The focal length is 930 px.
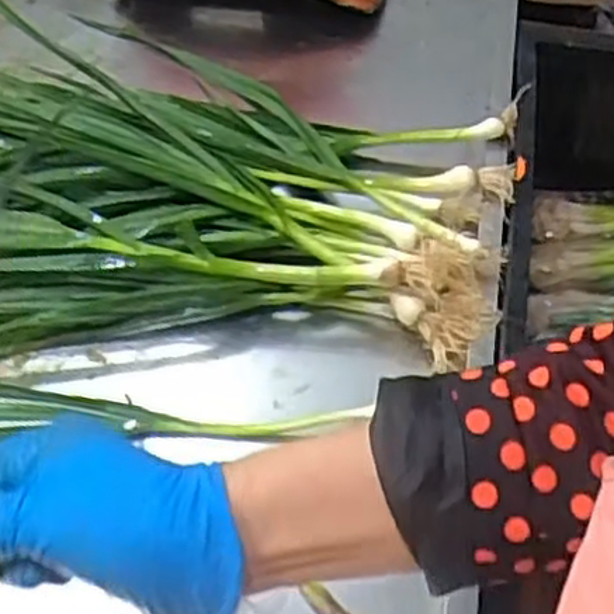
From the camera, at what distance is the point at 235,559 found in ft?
1.20

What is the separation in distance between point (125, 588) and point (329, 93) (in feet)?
2.29

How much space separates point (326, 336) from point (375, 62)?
307mm

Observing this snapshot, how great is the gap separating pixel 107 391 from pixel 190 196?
6.28 inches

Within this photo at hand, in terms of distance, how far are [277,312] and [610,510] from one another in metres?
0.43

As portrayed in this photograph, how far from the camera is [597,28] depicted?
5.214 ft

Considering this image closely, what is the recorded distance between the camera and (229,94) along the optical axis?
33.87 inches

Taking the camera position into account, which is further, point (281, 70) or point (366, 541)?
point (281, 70)

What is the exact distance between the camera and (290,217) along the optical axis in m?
0.72

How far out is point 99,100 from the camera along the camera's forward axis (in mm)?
814

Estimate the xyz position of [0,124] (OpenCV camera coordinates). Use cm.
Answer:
(-26.9, -16.0, 80.5)

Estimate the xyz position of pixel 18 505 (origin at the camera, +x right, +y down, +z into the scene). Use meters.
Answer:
(-0.111, 0.076, 0.367)

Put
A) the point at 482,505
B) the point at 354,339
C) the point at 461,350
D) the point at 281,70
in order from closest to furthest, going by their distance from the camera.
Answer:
1. the point at 482,505
2. the point at 461,350
3. the point at 354,339
4. the point at 281,70

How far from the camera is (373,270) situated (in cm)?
67.8

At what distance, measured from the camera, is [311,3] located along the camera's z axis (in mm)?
939

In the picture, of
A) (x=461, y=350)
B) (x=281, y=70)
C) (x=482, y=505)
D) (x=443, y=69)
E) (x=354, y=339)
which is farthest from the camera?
(x=281, y=70)

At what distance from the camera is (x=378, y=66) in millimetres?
884

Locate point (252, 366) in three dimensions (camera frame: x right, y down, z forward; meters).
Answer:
(-0.040, 0.043, 0.691)

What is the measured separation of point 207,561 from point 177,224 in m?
0.37

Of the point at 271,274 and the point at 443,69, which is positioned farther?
the point at 443,69

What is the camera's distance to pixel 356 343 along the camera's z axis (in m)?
0.74

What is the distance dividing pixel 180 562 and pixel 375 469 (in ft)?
0.27

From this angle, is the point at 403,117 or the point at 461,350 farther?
the point at 403,117
